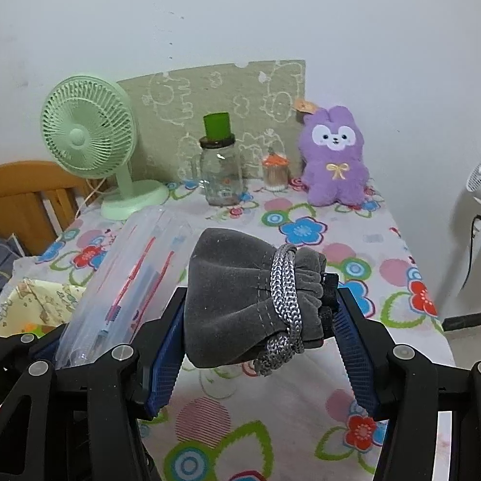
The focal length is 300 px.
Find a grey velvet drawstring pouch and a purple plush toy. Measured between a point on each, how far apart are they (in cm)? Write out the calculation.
Grey velvet drawstring pouch: at (231, 315), depth ≈ 9.8 cm
Purple plush toy: at (330, 143), depth ≈ 57.8 cm
Difference in the image plane ≈ 23.7 cm
Depth difference = 57.8 - 9.8 = 48.0 cm
Total distance = sqrt(difference in the image plane^2 + depth difference^2) = sqrt(23.7^2 + 48.0^2) = 53.5 cm
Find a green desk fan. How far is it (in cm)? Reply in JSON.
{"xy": [89, 123], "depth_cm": 45.2}
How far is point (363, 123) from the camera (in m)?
0.651
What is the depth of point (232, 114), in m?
0.665
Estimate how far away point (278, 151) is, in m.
0.705
